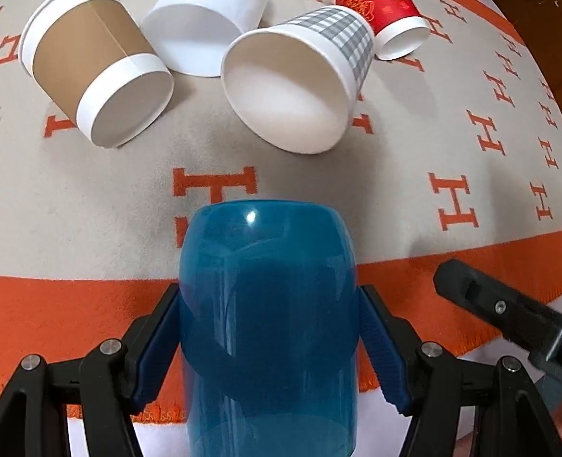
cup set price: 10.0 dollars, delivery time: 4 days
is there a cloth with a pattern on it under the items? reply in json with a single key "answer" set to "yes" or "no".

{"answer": "yes"}

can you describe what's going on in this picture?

a gripper is reaching over a patterned cloth with something shiny and see-through held between its black fingers. several cups are lying on their sides near the top of the view. part of another dark piece with rounded bumps pokes in from the right edge.

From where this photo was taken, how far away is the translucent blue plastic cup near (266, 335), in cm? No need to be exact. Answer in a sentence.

The camera is 9 cm from the translucent blue plastic cup near (266, 335).

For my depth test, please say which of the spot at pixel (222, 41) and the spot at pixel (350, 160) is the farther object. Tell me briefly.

Farther: the spot at pixel (350, 160)

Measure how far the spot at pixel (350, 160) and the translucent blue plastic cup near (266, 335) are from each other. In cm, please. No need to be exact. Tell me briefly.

Around 13 cm.

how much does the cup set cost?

the cup set costs 10.0 dollars.

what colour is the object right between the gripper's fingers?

it's blue.

